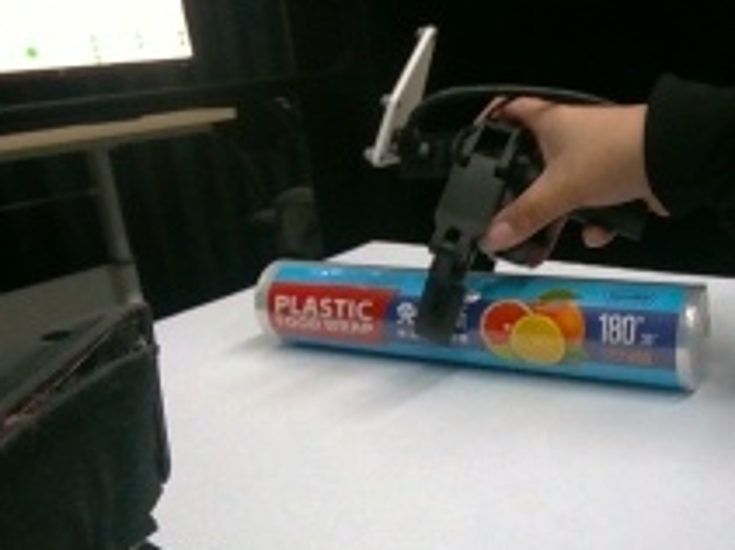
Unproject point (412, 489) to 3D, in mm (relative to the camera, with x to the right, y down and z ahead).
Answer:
(22, 101, 353)

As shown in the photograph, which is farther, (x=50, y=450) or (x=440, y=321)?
(x=440, y=321)

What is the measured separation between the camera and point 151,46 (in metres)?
1.970

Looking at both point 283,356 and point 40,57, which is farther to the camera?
point 40,57

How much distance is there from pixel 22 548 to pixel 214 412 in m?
0.410

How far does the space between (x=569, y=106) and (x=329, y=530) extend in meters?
0.266

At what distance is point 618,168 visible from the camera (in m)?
0.392

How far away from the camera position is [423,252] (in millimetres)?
790

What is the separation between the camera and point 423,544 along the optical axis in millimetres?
310

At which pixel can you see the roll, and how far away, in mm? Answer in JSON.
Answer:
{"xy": [562, 325], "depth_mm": 420}

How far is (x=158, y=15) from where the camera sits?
1973 millimetres

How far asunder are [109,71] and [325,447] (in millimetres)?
1749

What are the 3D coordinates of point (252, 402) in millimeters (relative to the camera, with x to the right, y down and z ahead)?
(-69, 79, 477)

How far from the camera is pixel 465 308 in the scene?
0.456 metres

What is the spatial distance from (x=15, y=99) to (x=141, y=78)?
0.943ft

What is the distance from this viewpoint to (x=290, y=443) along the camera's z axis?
0.415m

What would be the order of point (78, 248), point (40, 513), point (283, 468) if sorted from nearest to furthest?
1. point (40, 513)
2. point (283, 468)
3. point (78, 248)

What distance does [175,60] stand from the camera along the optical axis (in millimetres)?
2019
